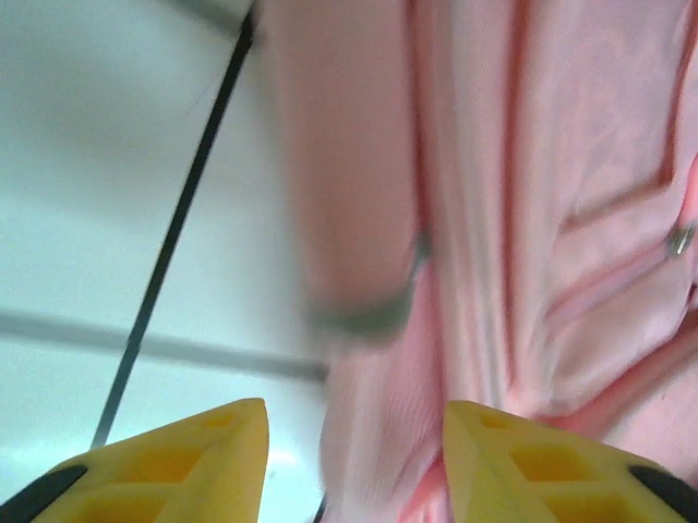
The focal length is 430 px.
Q1. Point column 598, row 452 — depth?
A. 14.1 cm B. 4.7 cm C. 9.8 cm D. 6.8 cm
A1. D. 6.8 cm

Q2. Point column 542, row 49 — depth?
A. 33.8 cm B. 17.6 cm
A2. B. 17.6 cm

Q3. Point column 337, row 50 — depth?
A. 132.3 cm B. 13.8 cm C. 29.3 cm D. 62.2 cm
A3. B. 13.8 cm

Q4. Point column 312, row 391 — depth?
A. 17.4 cm B. 29.5 cm
A4. A. 17.4 cm

Q5. Point column 320, row 119 — depth?
A. 14.2 cm B. 7.3 cm
A5. A. 14.2 cm

Q6. Point column 291, row 506 — depth?
A. 12.0 cm B. 7.8 cm C. 5.1 cm D. 18.6 cm
A6. D. 18.6 cm

